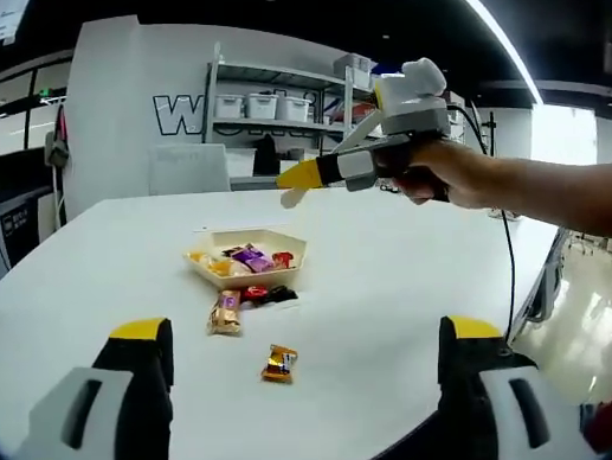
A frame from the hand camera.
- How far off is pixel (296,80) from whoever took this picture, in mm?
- Roughly 2484 mm.
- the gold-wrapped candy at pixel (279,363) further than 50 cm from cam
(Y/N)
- N.
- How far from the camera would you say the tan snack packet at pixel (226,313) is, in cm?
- Roughly 26.4 cm.
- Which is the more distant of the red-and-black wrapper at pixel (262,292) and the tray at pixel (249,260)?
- The tray.
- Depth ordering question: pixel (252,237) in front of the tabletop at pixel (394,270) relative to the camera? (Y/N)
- N.
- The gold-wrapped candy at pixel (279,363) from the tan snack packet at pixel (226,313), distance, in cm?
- Roughly 9.1 cm.
